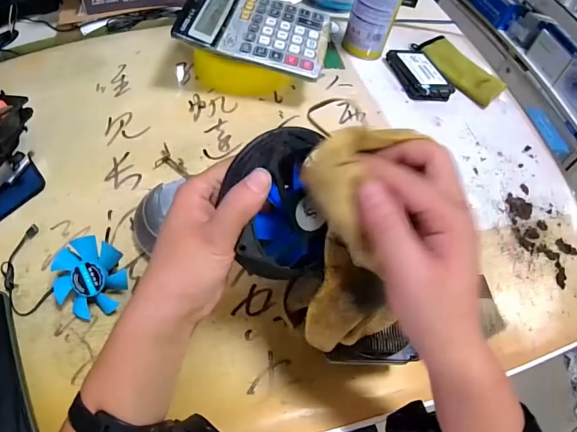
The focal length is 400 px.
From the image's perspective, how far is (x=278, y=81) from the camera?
1.674ft

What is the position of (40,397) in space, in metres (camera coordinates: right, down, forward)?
(-0.219, 0.151, 0.276)

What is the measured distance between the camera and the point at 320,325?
0.278 meters

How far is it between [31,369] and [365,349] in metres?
0.296

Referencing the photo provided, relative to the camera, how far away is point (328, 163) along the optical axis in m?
0.209

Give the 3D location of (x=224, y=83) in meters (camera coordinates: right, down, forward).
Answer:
(-0.079, -0.171, 0.491)

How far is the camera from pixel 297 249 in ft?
0.874

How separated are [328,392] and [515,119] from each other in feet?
1.741

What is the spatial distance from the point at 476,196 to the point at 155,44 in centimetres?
48.9

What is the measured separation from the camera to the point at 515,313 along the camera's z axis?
0.391 m

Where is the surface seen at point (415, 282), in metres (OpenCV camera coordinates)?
(0.065, 0.032, 0.195)

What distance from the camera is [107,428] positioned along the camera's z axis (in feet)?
0.686

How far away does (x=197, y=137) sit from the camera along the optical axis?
447mm

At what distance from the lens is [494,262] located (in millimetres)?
424

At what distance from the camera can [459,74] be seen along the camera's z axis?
0.589 meters

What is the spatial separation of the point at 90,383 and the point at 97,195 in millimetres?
228
